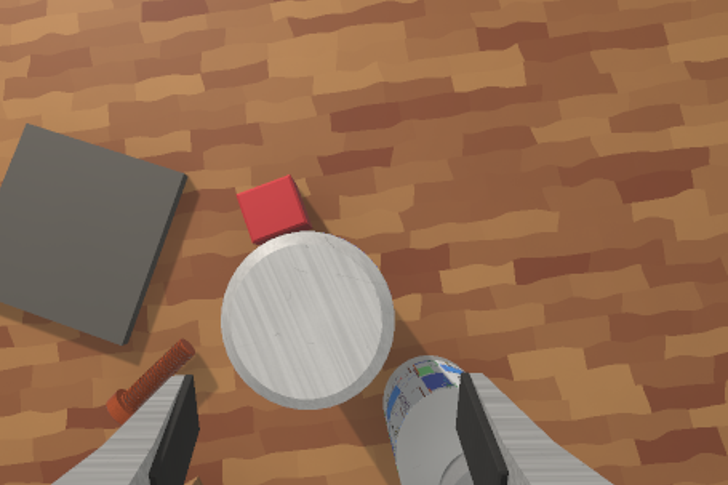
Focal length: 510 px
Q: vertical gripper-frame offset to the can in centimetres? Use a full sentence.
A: For the arm to point straight at the can, its up/down shift in the gripper's own frame is 0.7 centimetres up.
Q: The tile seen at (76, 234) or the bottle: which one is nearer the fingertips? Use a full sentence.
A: Relative to the fingertips, the closer of the tile seen at (76, 234) and the bottle is the bottle.
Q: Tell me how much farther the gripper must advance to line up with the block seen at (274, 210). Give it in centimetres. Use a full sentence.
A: Along the gripper's pointing direction, the block seen at (274, 210) lies ahead of the fingertips by 13.0 centimetres.
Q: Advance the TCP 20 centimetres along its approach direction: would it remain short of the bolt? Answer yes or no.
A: No
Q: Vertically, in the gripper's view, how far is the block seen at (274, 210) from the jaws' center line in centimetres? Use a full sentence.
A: In the wrist camera image, the vertical offset of the block seen at (274, 210) from the gripper's pointing line is 0.1 centimetres up.
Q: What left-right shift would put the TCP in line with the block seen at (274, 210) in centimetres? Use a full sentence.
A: The lateral offset of the block seen at (274, 210) from the gripper fingertips is 2.5 centimetres to the left.
